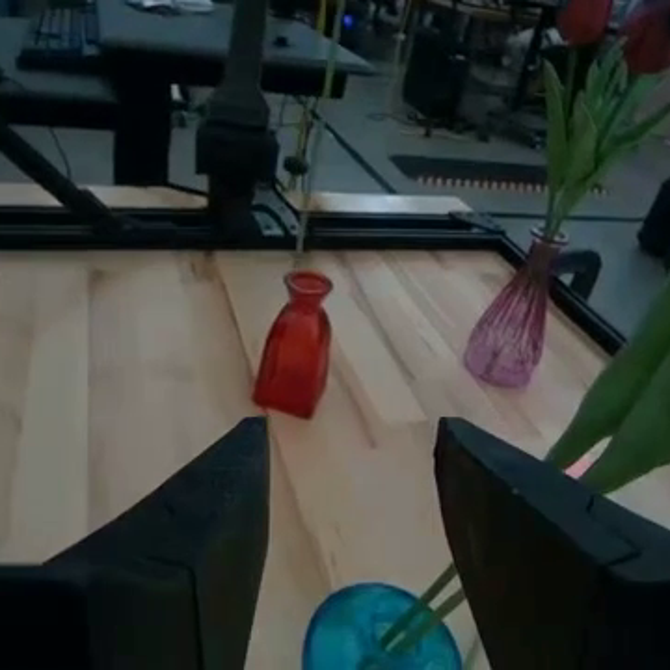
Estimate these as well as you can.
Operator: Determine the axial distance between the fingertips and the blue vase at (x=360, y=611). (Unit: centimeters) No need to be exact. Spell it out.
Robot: Eleven centimetres
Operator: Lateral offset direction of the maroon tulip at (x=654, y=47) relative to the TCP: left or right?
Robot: Right
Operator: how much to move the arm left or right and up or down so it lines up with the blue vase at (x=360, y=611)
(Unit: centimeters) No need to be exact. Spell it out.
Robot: Right by one centimetre and down by fifteen centimetres
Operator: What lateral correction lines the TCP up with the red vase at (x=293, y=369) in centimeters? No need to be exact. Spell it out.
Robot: Left by two centimetres
